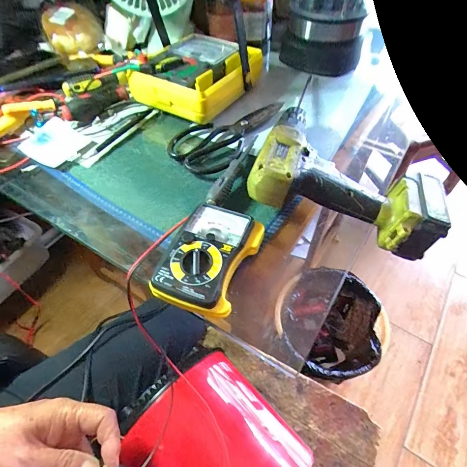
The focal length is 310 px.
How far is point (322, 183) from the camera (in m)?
0.333
